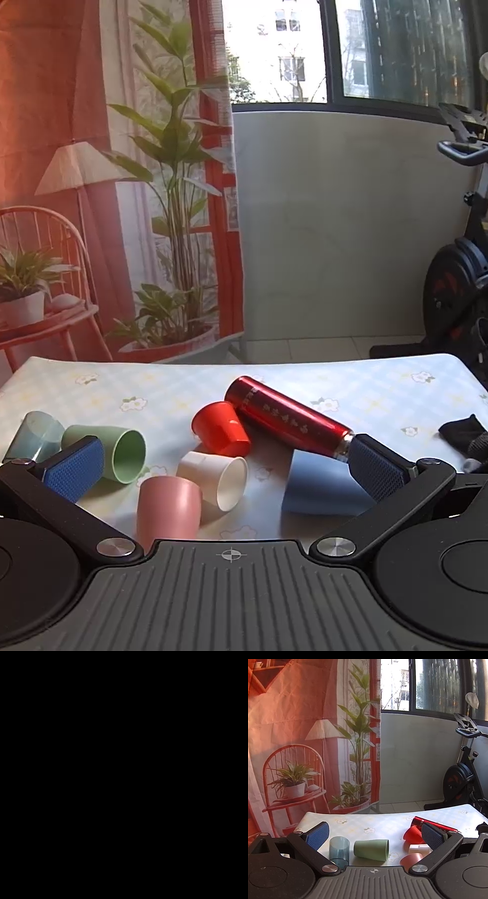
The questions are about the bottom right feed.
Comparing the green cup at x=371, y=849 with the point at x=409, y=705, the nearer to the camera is the green cup at x=371, y=849.
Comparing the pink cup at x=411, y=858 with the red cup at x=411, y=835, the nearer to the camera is the pink cup.
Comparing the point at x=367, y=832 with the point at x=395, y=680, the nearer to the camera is the point at x=367, y=832.
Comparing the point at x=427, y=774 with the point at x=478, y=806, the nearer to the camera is the point at x=478, y=806.
